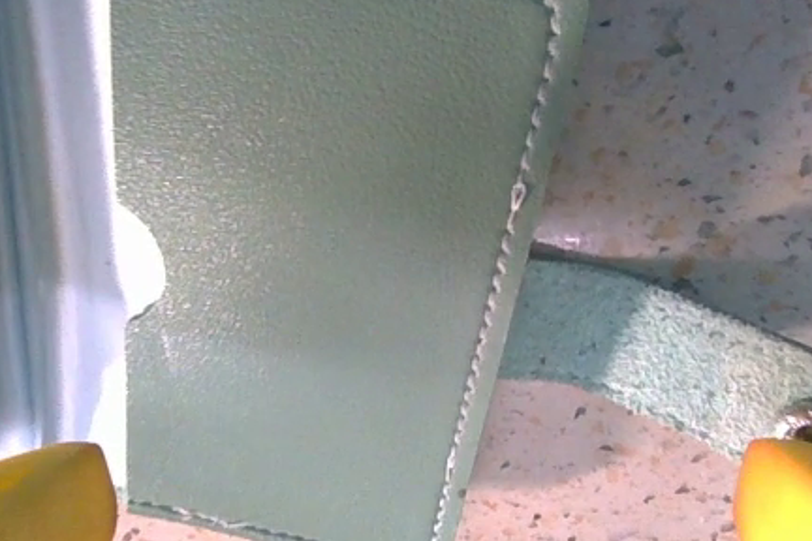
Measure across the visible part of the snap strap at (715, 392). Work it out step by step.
True size ~ 1.9 cm
Opposite edges: (699, 440), (740, 321)
Size in pixels = sqrt((740 - 699)**2 + (440 - 321)**2) = 126 px
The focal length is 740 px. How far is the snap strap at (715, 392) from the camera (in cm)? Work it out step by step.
Depth = focal length * true size / size in pixels = 740 * 1.9 / 126 = 11.2 cm
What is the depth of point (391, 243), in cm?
10.2
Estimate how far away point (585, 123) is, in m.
0.102
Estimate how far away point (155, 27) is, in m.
0.093
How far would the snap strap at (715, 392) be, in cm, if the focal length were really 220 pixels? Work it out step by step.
Depth = focal length * true size / size in pixels = 220 * 1.9 / 126 = 3.3 cm
